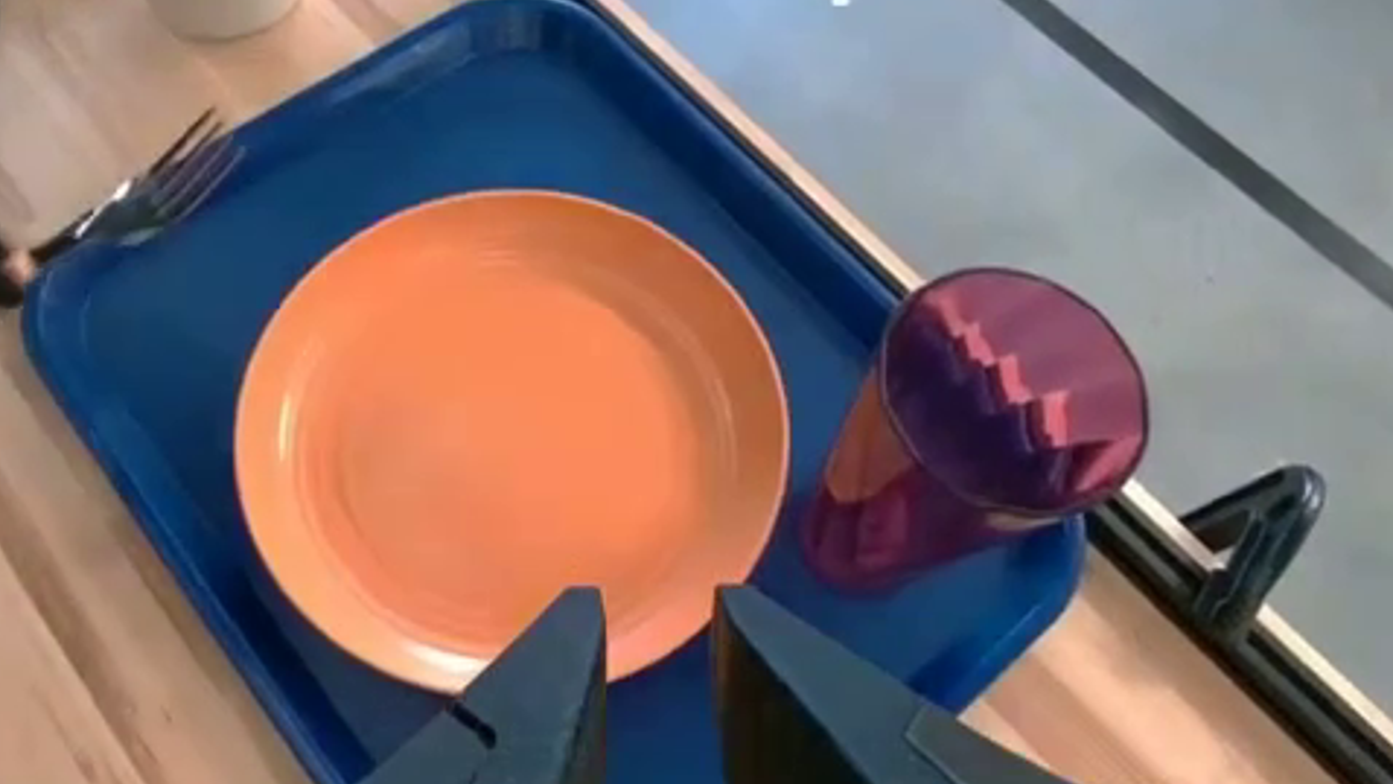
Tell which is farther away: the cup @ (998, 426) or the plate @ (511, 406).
plate
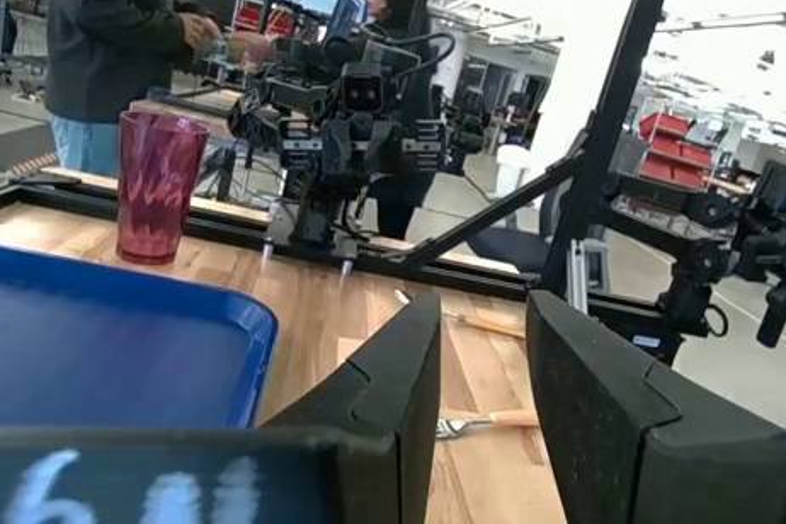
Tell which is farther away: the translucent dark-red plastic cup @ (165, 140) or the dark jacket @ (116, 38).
dark jacket
